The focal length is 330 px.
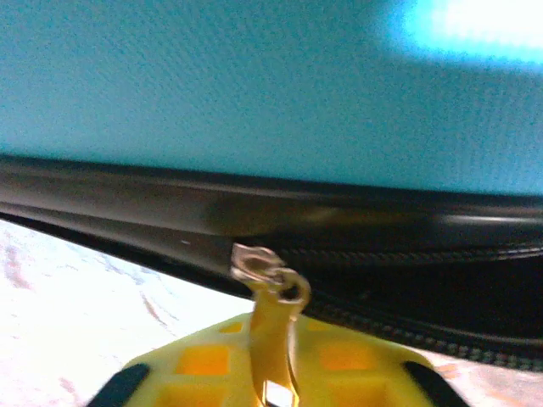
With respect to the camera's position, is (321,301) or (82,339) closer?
(321,301)

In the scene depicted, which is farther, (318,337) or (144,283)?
(144,283)

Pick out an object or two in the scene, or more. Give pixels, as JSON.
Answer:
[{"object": "black zipper band", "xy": [382, 263]}]

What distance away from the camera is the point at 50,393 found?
6.70 inches

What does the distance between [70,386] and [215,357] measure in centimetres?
14.8

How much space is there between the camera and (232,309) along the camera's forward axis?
0.17 meters

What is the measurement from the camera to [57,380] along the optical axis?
6.77 inches

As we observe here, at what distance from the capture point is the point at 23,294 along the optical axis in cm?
19.5

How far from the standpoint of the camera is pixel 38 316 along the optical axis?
0.616 ft

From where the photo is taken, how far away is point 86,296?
0.613 ft

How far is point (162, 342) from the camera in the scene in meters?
0.17

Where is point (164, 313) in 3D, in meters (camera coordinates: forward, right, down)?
(0.174, -0.057, 0.058)

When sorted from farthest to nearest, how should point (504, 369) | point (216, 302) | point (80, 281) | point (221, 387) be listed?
point (80, 281), point (216, 302), point (504, 369), point (221, 387)

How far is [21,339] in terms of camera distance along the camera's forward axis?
0.606 ft

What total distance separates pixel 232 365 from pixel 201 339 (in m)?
0.01

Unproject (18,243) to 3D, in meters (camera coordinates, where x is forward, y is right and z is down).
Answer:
(0.210, -0.163, 0.026)
